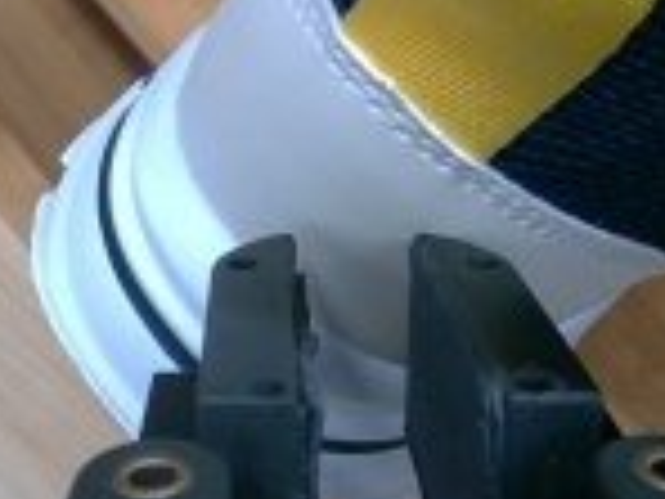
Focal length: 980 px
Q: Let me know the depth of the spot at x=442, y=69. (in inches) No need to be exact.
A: About 4 inches from the camera.
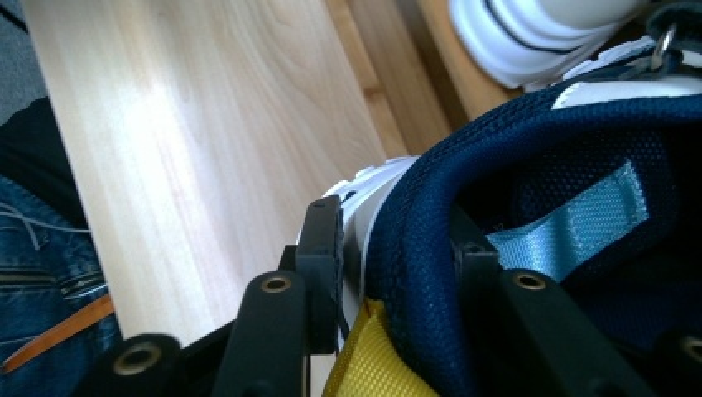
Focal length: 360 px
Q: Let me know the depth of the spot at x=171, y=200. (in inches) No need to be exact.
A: About 14 inches from the camera.
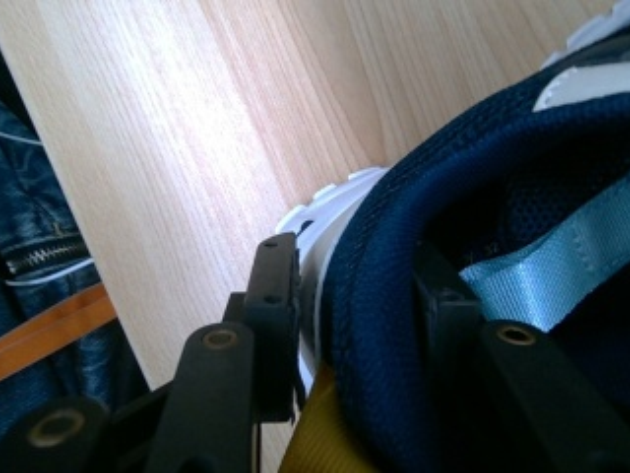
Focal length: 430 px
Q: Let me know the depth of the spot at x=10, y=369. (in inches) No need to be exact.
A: About 7 inches from the camera.
